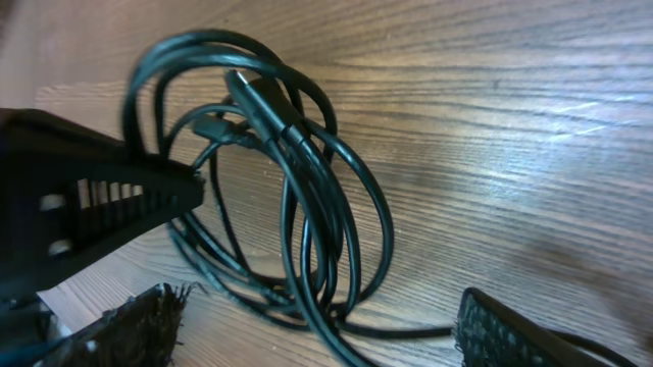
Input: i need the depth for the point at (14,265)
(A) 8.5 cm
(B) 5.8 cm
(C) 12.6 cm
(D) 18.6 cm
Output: (C) 12.6 cm
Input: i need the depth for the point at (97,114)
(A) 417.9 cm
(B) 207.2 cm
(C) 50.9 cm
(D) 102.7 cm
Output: (C) 50.9 cm
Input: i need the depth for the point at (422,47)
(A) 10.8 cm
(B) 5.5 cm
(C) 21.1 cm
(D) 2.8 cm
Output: (C) 21.1 cm
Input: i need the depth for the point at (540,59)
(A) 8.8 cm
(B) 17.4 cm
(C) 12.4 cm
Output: (B) 17.4 cm
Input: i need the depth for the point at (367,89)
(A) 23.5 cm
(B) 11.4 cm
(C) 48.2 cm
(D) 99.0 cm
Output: (A) 23.5 cm
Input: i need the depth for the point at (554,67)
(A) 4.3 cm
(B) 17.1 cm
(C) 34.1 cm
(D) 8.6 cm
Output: (B) 17.1 cm
